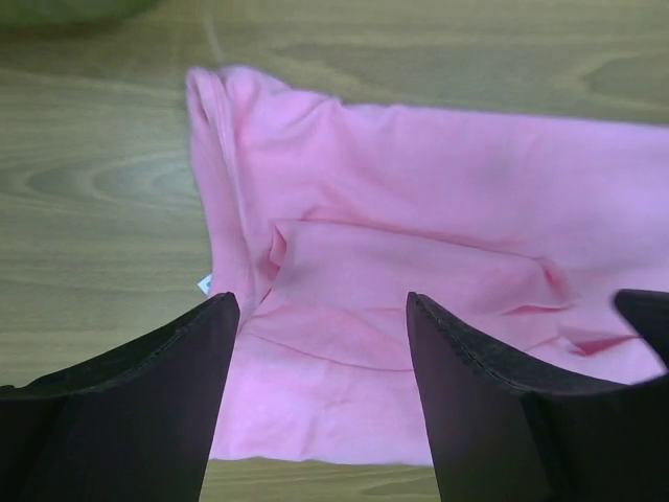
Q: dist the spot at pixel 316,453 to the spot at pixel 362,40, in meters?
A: 0.261
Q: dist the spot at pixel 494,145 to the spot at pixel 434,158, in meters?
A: 0.040
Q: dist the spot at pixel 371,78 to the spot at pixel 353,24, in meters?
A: 0.031
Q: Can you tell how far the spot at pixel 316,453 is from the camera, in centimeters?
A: 27.2
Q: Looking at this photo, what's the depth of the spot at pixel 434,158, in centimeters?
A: 25.1
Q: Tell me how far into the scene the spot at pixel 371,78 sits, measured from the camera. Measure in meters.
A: 0.240
